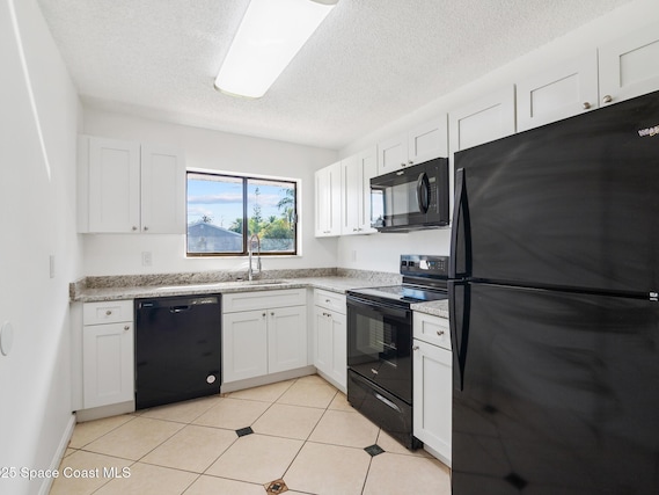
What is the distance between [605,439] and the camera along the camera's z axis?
3.06 ft

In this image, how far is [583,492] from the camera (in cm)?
98

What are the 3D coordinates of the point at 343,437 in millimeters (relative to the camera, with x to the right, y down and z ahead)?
(98, 1291, 2228)

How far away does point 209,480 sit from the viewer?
184cm

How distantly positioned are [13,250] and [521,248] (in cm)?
192

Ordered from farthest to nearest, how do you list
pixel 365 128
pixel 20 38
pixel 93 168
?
1. pixel 365 128
2. pixel 93 168
3. pixel 20 38

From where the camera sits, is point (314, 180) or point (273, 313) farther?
point (314, 180)

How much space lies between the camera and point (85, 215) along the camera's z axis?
268cm

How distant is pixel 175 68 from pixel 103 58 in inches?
16.6

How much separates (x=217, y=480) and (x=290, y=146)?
10.6 feet

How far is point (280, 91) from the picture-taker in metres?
2.59

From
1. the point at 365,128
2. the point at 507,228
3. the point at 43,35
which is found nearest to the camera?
the point at 507,228

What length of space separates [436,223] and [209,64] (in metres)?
1.85

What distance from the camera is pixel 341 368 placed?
2846 millimetres

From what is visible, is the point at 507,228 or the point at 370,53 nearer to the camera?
the point at 507,228

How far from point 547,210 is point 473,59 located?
5.08 ft

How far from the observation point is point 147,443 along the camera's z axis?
7.32ft

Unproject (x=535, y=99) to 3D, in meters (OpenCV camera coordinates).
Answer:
(1.07, -0.77, 1.65)

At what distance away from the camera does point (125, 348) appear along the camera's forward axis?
2.61m

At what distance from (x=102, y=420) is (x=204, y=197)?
2.11m

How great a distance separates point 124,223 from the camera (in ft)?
9.30

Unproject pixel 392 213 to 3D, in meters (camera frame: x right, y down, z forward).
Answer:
(0.50, -0.27, 2.58)

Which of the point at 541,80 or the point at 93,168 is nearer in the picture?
the point at 541,80
